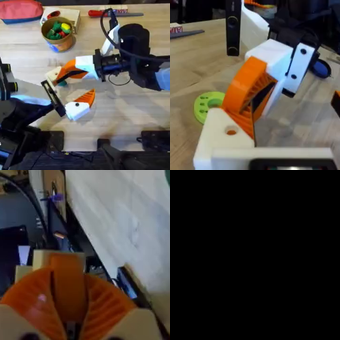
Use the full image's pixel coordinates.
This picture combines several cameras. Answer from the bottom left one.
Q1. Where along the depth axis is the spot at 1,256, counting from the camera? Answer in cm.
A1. approximately 186.1 centimetres

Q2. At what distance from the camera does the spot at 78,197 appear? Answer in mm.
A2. approximately 732 millimetres

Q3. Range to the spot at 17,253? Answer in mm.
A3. approximately 1864 millimetres

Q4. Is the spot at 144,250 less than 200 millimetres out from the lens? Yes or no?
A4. no

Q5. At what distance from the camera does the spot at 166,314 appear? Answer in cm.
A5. approximately 38.6 centimetres

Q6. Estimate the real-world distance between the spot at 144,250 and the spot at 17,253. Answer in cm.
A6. approximately 153.9 centimetres

